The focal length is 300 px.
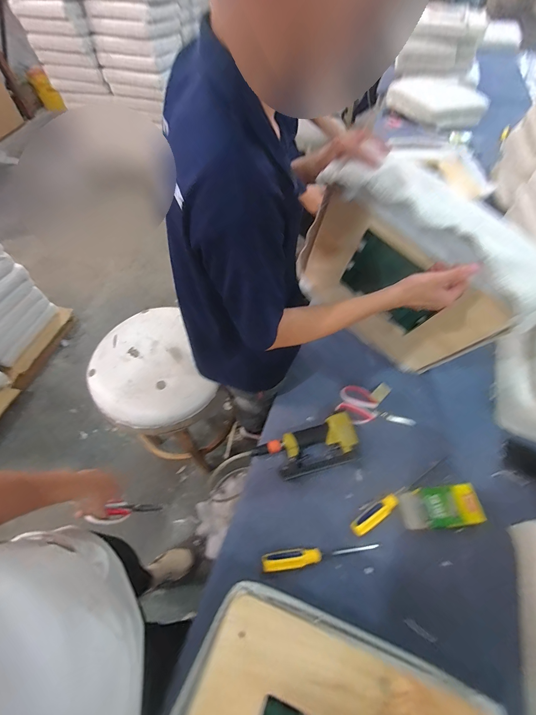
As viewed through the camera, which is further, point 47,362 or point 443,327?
point 47,362

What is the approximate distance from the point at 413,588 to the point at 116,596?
22.01 inches

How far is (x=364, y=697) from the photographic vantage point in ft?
1.54

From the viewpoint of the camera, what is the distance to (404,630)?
1.884 ft

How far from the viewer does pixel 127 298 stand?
2.17 m

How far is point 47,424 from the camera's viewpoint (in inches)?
67.13

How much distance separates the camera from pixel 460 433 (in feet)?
2.57

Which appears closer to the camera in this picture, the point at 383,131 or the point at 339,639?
the point at 339,639

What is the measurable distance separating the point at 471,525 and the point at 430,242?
604 millimetres

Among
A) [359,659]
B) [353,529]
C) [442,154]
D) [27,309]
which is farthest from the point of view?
[27,309]

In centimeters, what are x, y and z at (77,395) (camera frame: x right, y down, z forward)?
(-112.4, 22.1, 179.4)

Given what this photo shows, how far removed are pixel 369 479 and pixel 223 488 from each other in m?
0.62

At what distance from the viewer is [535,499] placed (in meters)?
0.69

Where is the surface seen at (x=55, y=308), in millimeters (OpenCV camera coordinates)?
(-1365, -317, 1954)

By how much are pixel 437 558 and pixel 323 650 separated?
0.31m

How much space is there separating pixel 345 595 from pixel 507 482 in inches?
18.26

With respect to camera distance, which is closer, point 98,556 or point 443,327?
point 98,556

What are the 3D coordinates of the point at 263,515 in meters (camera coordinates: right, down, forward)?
(-0.010, 0.355, 0.686)

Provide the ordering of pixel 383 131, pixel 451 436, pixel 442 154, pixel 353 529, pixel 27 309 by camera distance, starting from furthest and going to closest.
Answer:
1. pixel 383 131
2. pixel 27 309
3. pixel 442 154
4. pixel 451 436
5. pixel 353 529

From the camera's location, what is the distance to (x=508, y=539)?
638 mm

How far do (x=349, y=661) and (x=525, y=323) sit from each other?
25.33 inches

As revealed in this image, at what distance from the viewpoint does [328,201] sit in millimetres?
678

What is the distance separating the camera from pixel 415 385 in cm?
85.6
